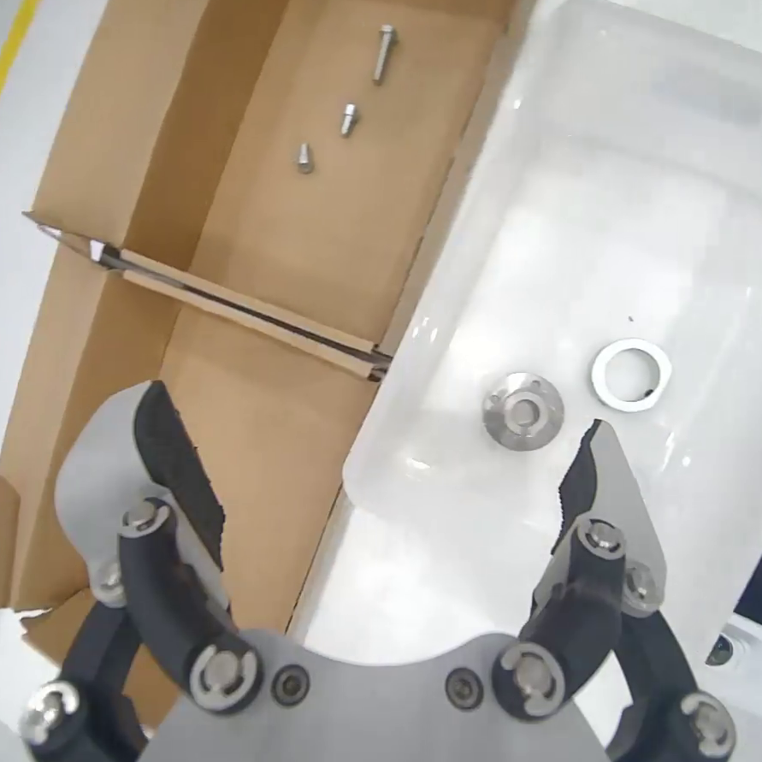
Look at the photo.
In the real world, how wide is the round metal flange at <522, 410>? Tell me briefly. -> 5.5cm
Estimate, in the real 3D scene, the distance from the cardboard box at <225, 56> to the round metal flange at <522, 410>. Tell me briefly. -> About 35.6cm apart.
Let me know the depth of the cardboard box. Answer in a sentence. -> It's about 30.7cm away.
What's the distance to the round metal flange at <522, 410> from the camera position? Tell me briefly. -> Somewhere near 28.2cm.
